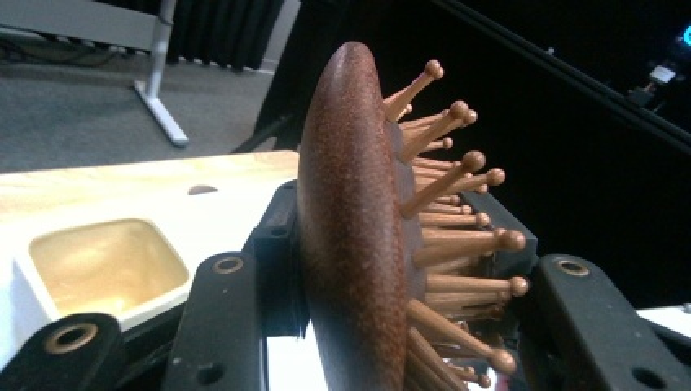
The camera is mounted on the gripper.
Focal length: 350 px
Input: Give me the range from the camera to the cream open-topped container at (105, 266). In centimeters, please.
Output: Maybe 25.6 cm.
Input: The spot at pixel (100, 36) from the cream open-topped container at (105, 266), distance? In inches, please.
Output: Estimated: 60.8 in.
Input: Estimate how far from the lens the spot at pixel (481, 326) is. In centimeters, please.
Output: I'd estimate 8.2 cm.
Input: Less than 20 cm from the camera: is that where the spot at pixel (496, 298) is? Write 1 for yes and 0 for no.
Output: 1
